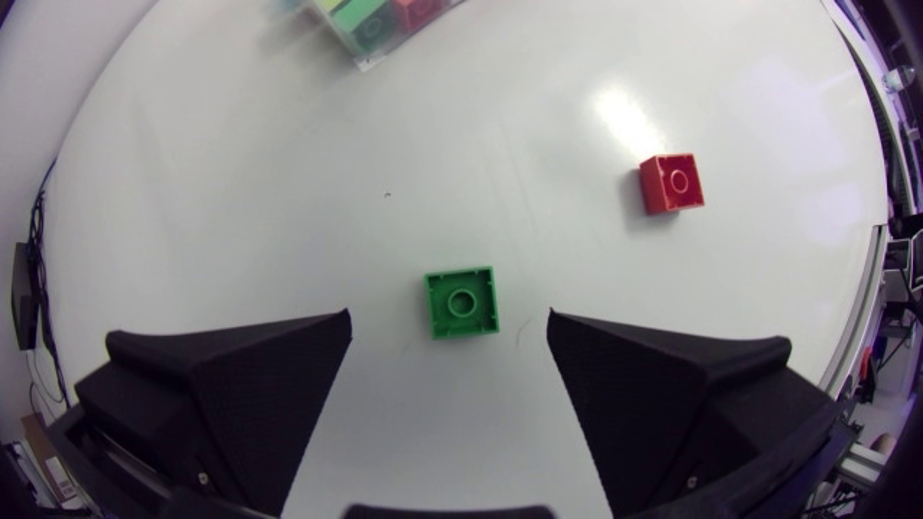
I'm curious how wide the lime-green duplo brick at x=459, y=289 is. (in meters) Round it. 0.03 m
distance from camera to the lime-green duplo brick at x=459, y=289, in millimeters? 149 mm
